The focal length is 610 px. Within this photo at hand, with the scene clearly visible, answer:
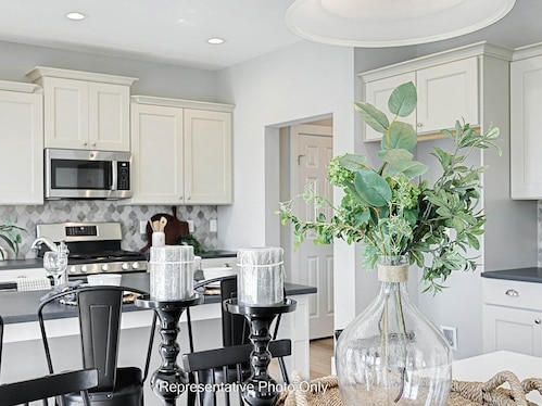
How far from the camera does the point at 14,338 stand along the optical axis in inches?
88.2

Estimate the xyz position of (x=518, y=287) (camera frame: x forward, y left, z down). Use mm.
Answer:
(3580, -1417, 482)

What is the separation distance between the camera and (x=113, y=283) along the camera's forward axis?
270 cm

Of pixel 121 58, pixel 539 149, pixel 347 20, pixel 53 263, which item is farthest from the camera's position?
pixel 121 58

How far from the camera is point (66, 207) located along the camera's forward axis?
5.12m

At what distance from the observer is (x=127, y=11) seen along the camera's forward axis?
4.16 m

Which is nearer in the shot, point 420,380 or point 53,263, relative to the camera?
point 420,380

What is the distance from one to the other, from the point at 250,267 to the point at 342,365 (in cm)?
24

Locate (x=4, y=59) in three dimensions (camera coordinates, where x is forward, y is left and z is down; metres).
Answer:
(4.81, 2.13, -1.15)

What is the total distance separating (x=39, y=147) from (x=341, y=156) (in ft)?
13.6

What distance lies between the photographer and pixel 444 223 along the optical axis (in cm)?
103

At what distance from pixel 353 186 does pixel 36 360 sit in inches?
77.0

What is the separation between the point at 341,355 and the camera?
3.38 ft

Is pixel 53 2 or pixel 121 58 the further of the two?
pixel 121 58

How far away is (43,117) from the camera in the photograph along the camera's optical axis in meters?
4.70

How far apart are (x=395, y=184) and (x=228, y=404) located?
2.52 feet

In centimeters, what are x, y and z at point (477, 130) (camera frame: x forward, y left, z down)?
(396, -131, -46)

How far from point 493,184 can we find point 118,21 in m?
2.79

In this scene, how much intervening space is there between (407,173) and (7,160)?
4.21m

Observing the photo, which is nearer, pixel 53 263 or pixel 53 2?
pixel 53 263

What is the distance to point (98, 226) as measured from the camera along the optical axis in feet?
17.1

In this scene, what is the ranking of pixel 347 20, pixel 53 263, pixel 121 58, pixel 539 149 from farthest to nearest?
pixel 121 58
pixel 539 149
pixel 53 263
pixel 347 20

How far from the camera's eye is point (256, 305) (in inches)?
36.9
